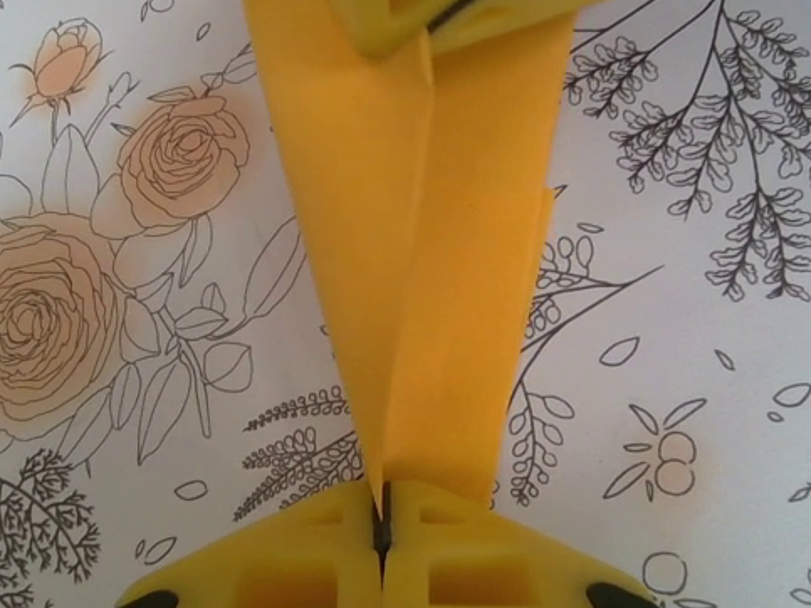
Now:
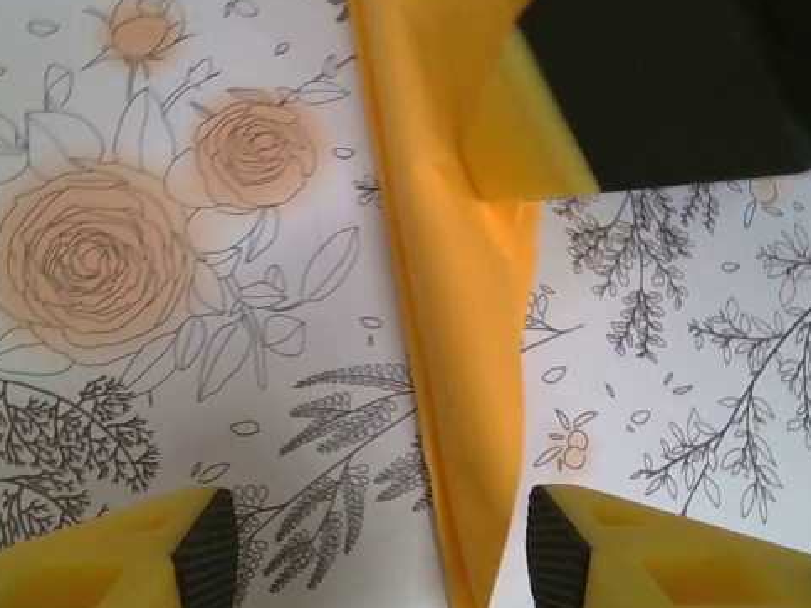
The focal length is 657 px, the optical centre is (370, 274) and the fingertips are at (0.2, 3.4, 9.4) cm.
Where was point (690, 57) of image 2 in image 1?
out of view
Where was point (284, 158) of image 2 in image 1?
[213, 155]
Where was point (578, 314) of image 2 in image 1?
[649, 253]
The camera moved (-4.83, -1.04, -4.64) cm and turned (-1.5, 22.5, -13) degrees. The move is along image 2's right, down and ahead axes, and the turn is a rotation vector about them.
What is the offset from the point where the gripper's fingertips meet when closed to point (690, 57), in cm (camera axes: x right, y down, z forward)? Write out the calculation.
In image 1: out of view, so can't triangulate
Depth ≈ 10.4 cm
Right of the camera = (x - centre x) × depth / focal length = (690 - 370) × 10.4 / 657 = 5.1 cm
Down from the camera = (y - centre y) × depth / focal length = (57 - 274) × 10.4 / 657 = -3.4 cm
From the fingertips = (right, down, depth) - fingertips = (5.1, -3.4, 10.4) - (0.2, 3.4, 9.4) = (4.9, -6.8, 1.0) cm
Would closing now pinch that exact spot? no
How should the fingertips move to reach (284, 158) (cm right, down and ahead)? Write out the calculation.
In image 1: (213, 155)
Lens distortion: small
Corrected for the turn = (213, 155) rotated by (1.5, -22.5, 13) degrees = (-63, 41)
Shift in x = -63 - 284 = -347 px
Pixels from centre = -63 - 370 = -433 px
Depth = (focal length × move right - pixels from centre × move ahead) / shift = (657 × (-4.83) - (-433) × (-4.64)) / (-347) = (-3173.31 - 2009.12) / (-347) = -5182.43 / (-347) = 14.9 cm
Right of the camera = (x - centre x) × depth / focal length = (284 - 370) × 14.9 / 657 = -2.0 cm
Down from the camera = (y - centre y) × depth / focal length = (158 - 274) × 14.9 / 657 = -2.6 cm
From the fingertips = (right, down, depth) - fingertips = (-2.0, -2.6, 14.9) - (0.2, 3.4, 9.4) = (-2.2, -6.0, 5.5) cm
Would closing now pinch that exact spot? no
